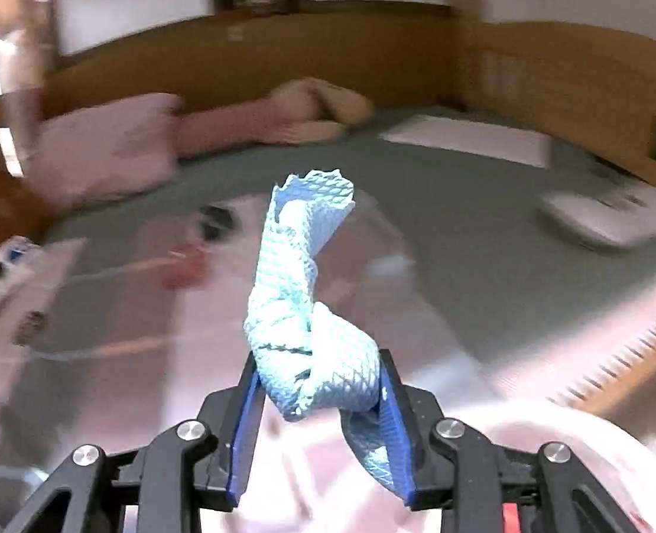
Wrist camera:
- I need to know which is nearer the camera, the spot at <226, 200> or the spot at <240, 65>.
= spot at <226, 200>
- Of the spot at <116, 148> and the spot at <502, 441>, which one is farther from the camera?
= spot at <116, 148>
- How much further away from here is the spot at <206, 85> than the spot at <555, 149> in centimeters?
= 33.5
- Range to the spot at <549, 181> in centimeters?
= 77.7
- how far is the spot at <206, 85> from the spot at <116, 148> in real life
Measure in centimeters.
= 58.1
